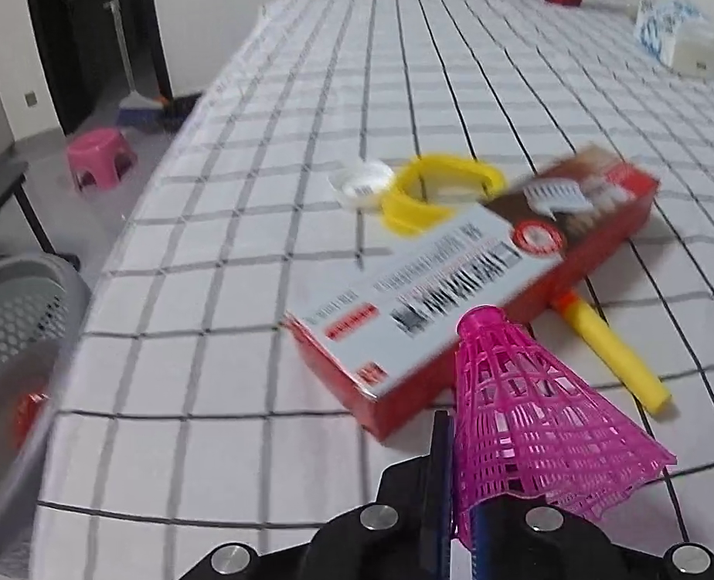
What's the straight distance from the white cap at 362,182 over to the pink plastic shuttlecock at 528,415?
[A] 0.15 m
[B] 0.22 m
B
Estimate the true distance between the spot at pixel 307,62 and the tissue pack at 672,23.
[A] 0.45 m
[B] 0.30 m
A
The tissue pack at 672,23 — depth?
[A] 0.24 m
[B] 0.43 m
B
